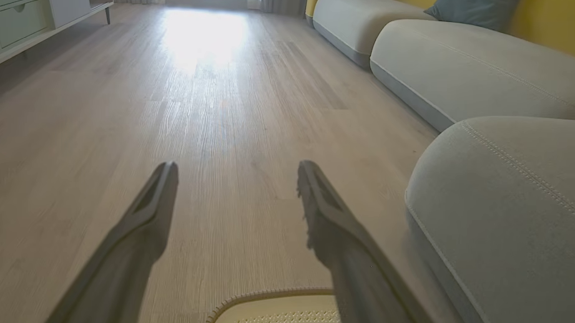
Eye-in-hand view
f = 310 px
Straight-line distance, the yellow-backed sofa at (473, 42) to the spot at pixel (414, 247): 0.867 meters.
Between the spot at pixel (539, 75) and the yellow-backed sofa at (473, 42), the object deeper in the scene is the yellow-backed sofa at (473, 42).
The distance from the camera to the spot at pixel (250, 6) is 3.224 meters.
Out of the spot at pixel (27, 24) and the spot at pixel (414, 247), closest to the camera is the spot at pixel (414, 247).
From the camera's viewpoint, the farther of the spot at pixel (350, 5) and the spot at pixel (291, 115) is the spot at pixel (350, 5).
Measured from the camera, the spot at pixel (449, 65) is 1.194 meters away.
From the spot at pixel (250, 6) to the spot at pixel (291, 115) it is 2.504 meters.
